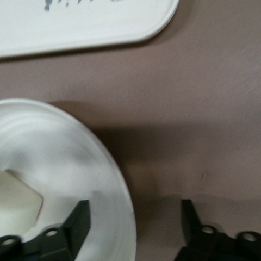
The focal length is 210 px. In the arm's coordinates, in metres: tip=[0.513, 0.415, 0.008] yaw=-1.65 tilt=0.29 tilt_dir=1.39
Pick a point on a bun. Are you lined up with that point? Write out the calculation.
Bun: pixel (6, 203)
Where the gripper would land: (140, 202)
Gap right in the picture ≈ -0.098 m
Gap up in the picture ≈ 0.002 m
Picture right, in the arm's axes = (cos(yaw), sin(yaw)) = (cos(-1.65), sin(-1.65)) = (-0.079, -0.997)
Picture up, in the arm's axes = (-sin(yaw), cos(yaw)) = (0.997, -0.079)
Move = gap right · picture right + gap up · picture up = -0.098 · (-0.079, -0.997) + 0.002 · (0.997, -0.079) = (0.010, 0.098) m
New position = tip + move = (0.513, 0.415) + (0.010, 0.098) = (0.523, 0.513) m
Distance to move = √(0.010² + 0.098²) = 0.099 m
Lined up (within 0.02 m)? 0.099 ≥ 0.02, so no
